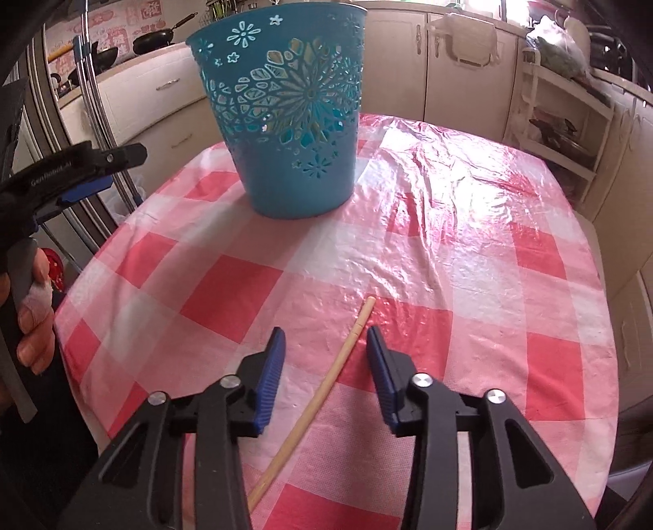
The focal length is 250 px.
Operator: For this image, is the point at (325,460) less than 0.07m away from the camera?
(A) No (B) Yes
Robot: (A)
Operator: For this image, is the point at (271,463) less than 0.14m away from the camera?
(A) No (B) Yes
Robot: (B)
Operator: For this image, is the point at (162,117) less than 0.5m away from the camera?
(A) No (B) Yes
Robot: (A)
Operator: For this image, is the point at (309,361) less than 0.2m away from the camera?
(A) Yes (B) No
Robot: (A)
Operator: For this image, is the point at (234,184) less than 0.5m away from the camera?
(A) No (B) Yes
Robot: (B)
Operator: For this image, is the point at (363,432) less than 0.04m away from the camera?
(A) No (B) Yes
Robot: (A)
